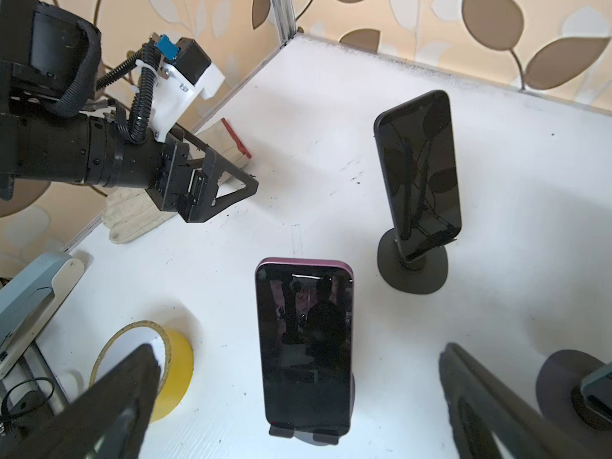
The grey stand at (420,279) lies to the gripper's right.
For alignment with the phone stand at (316,438), the direction of travel is right.
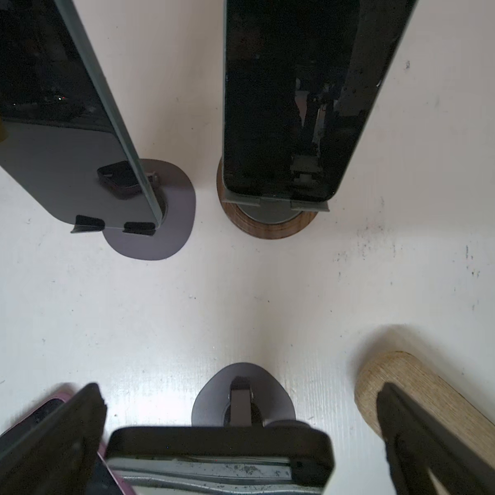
The black phone at (309,52) lies to the gripper's right.
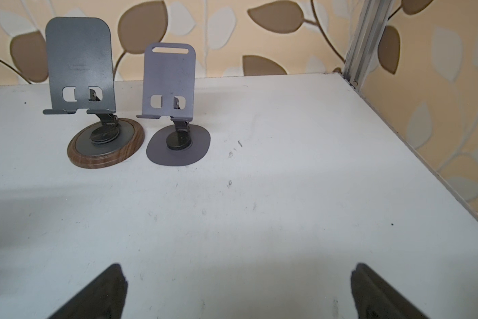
The grey phone stand at (79,51) lies to the gripper's left.
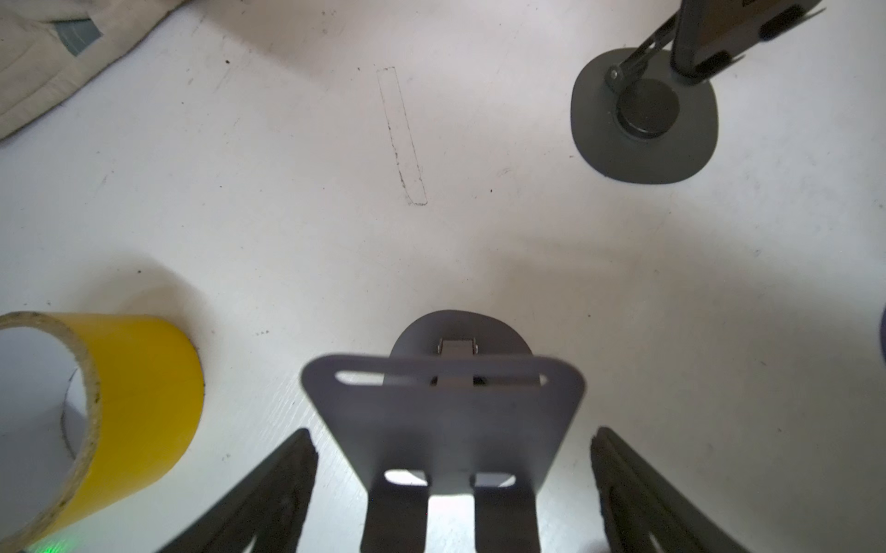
The dark phone lies to the gripper's right.
